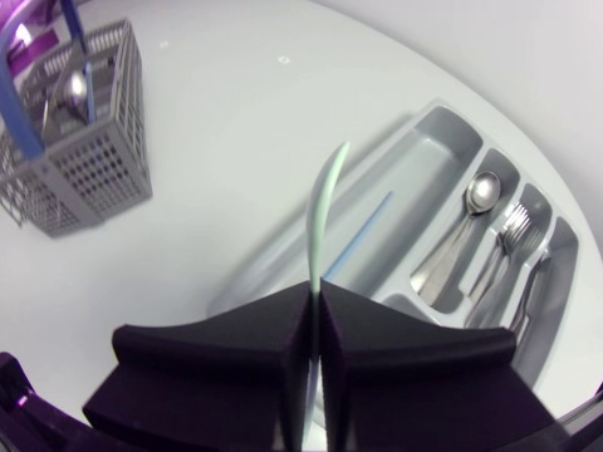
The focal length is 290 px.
Query: Tell me the depth offset from the point at (112, 357) to the point at (323, 64). I need it in cm. Leave out the unit.
Result: 20.2
Query: Tell me the depth offset from the point at (205, 290) to the point at (157, 121). I need it in cm. Leave out the unit.
Result: 7.7
Query: Tell me the depth offset from the point at (191, 252) to the point at (146, 111). I need it in cm. Leave out the unit.
Result: 7.1
Query: Measure the point at (383, 72) to the point at (112, 357), straight line. I need it in cm. Leave out the unit.
Result: 53.3
Query: How far back from the lens is the point at (383, 72) in cm? Leave out the unit.
Result: 41.3
Query: Find the real distance, not the image one, between the point at (205, 290) and the point at (146, 111). I need it in cm. Leave out the unit.
Result: 25.9
Query: How far is the point at (157, 121) located from the point at (191, 252) in cm? Leave out the unit.
Result: 19.0
